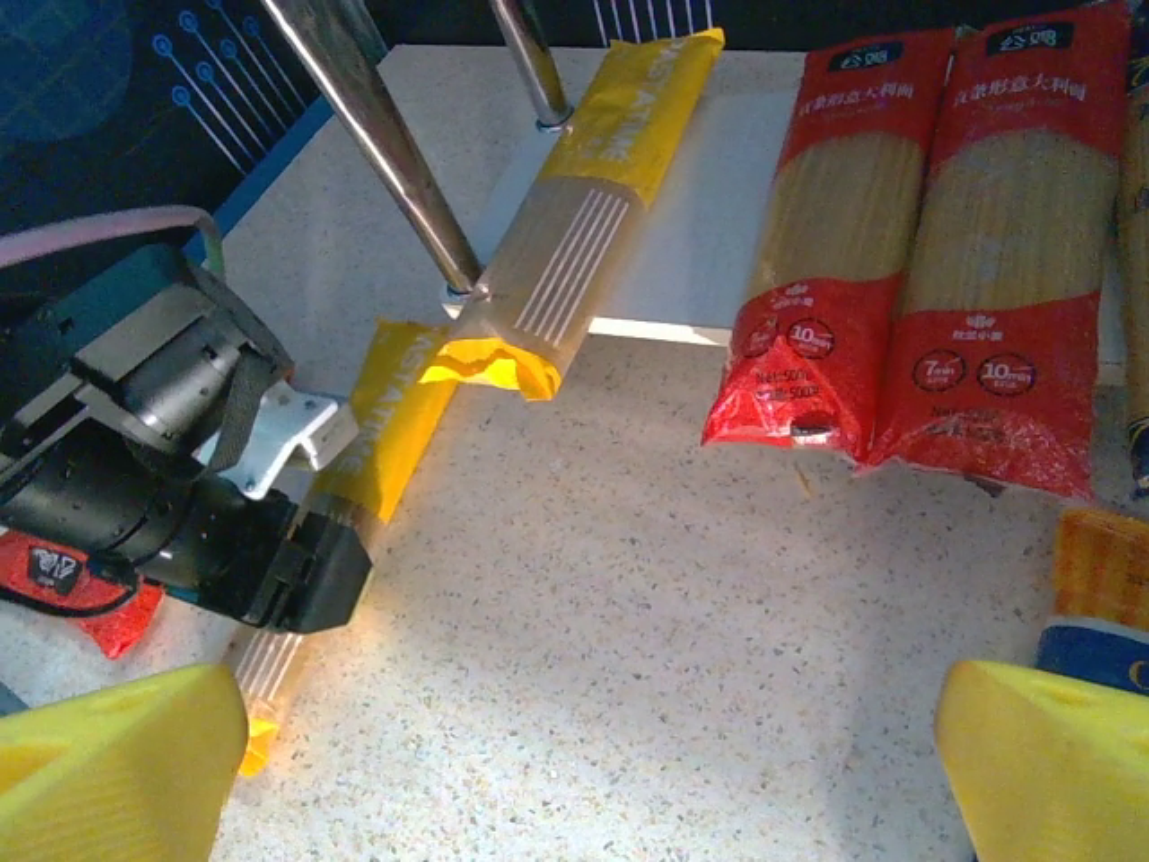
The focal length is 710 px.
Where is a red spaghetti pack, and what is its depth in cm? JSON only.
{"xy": [812, 327], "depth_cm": 30.7}
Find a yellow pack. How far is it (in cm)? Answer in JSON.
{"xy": [397, 408], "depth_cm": 46.6}
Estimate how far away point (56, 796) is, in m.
0.06
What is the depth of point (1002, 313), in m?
0.30
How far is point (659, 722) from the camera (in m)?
0.34
